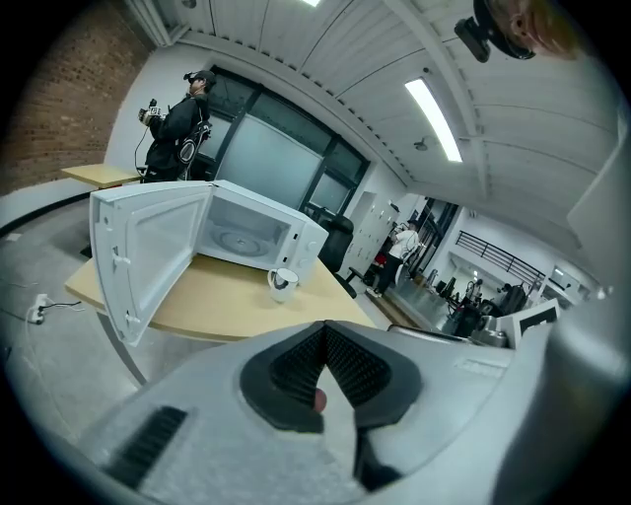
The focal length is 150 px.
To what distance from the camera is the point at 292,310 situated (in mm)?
470

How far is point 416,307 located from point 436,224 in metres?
3.839

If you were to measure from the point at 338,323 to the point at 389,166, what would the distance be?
145.06 inches

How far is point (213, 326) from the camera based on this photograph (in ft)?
0.906

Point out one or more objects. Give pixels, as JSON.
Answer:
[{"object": "person", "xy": [177, 122]}]

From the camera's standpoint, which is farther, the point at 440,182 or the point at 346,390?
the point at 440,182

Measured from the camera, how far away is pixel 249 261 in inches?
21.13

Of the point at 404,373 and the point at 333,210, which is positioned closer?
the point at 404,373

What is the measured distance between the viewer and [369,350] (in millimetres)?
67

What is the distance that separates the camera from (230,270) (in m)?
0.473

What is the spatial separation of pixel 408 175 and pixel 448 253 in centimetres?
481.2

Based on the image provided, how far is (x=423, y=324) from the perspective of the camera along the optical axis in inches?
91.47

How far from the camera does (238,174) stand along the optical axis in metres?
2.208

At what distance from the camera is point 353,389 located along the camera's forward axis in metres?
0.072

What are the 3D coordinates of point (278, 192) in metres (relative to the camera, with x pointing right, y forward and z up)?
(-0.746, 2.639, 1.123)

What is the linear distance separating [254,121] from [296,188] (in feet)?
4.693

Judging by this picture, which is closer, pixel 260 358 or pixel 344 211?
pixel 260 358

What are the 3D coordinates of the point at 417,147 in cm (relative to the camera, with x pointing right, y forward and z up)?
(137.0, 157.6, 145.1)
